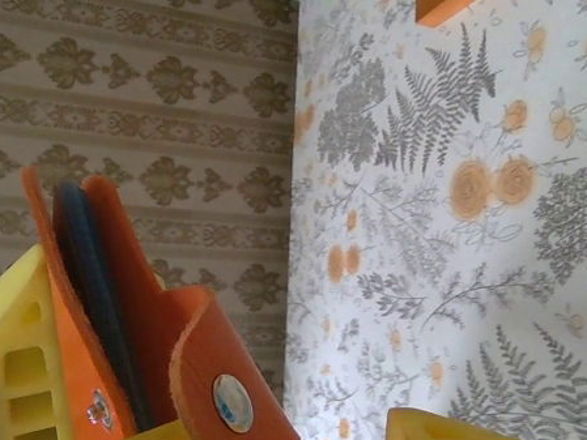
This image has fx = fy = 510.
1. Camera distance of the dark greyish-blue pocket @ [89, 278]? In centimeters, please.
Roughly 10.1 centimeters from the viewpoint.
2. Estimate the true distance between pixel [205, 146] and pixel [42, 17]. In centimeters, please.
26.3 centimeters or so.
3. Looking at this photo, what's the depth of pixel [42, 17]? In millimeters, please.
The camera is 670 millimeters from pixel [42, 17].
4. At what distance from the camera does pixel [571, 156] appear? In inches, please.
Roughly 10.5 inches.
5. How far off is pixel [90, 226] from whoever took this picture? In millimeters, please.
104 millimeters or so.
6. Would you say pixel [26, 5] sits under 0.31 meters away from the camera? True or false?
false
